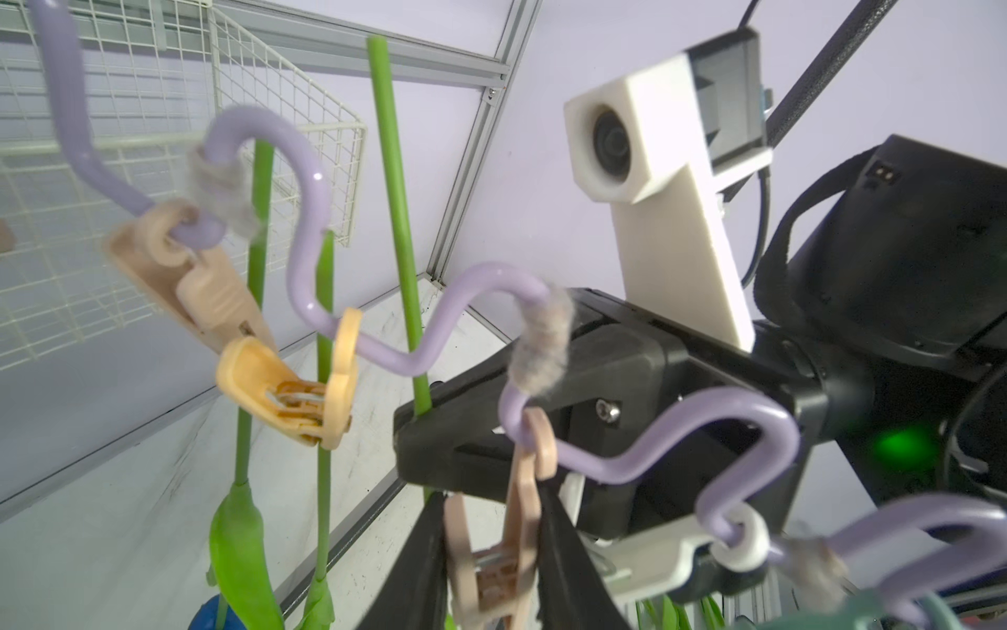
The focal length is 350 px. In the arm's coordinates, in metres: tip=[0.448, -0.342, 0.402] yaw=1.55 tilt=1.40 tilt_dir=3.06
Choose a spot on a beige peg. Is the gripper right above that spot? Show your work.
Beige peg: pixel (479, 578)
Spot straight below the gripper: below the image
Offset right in the image ≈ -0.006 m
Offset up in the image ≈ -0.016 m (as if seen from straight overhead; perspective puts the point's pixel above the landing spot)
Image right, in the arm's axes = (cos(yaw), sin(yaw)) = (cos(1.55), sin(1.55)) = (0.021, 1.000)
Image up, in the arm's axes = (-sin(yaw), cos(yaw)) = (-1.000, 0.021)
Move = offset right · image right + offset up · image up = -0.006 · (0.021, 1.000) + (-0.016) · (-1.000, 0.021) = (0.016, -0.006) m
New position = tip + move = (0.448, -0.342) + (0.016, -0.006) = (0.464, -0.348) m
Distance to move = √(0.016² + (-0.006)²) = 0.017 m
Lined up (within 0.02 m)? 0.017 < 0.02, so yes
